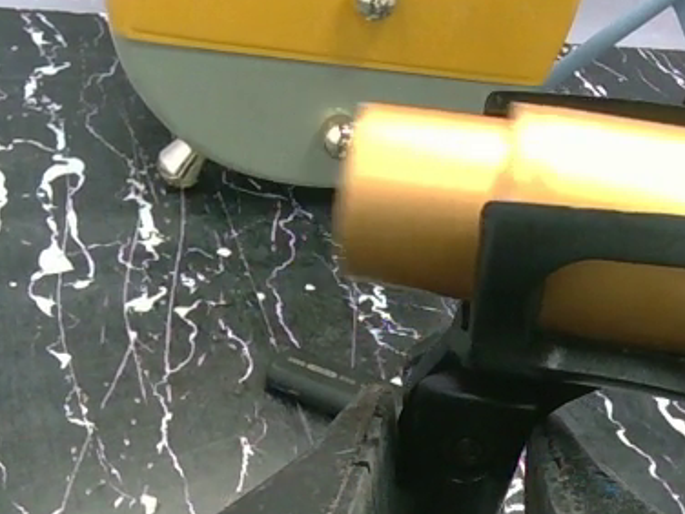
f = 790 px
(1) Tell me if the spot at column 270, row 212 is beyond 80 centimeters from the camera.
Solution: No
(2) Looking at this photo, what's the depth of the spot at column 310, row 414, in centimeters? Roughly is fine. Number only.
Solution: 36
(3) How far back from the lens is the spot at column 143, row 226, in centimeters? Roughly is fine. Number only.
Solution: 43
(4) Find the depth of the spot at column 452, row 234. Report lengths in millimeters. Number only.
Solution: 95
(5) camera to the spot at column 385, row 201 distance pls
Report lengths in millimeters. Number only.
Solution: 96
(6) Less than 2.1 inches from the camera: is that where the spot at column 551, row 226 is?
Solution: No
